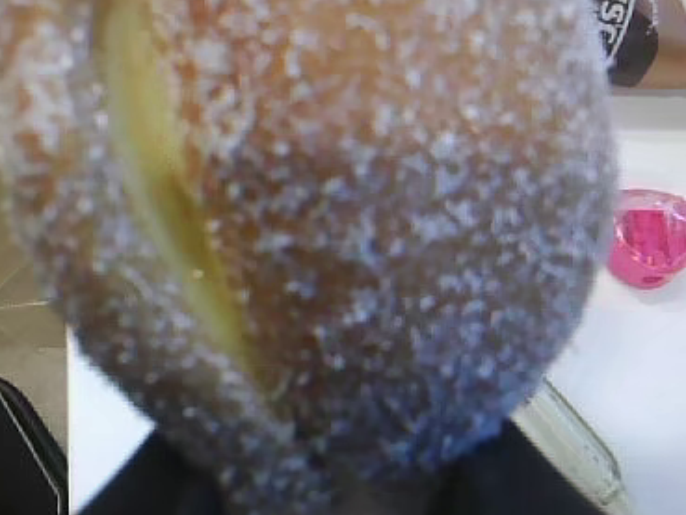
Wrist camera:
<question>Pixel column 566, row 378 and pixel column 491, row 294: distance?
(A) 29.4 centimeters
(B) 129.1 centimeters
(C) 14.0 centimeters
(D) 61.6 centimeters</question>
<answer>(A)</answer>
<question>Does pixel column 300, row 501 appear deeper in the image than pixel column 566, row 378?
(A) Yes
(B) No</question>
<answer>(B)</answer>
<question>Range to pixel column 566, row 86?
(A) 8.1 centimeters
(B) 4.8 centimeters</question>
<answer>(A)</answer>
